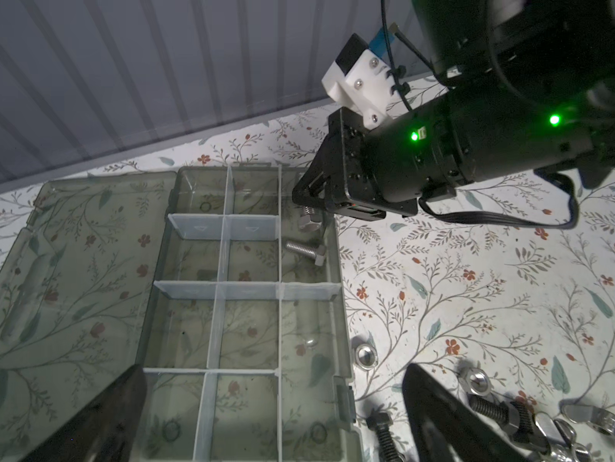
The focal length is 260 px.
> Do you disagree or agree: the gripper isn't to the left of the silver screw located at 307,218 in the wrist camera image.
disagree
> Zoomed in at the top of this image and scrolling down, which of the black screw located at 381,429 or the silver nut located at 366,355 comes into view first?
the silver nut
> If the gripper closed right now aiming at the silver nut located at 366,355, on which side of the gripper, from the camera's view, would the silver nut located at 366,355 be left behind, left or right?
right
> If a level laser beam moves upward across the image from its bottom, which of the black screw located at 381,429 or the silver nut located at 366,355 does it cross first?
the black screw
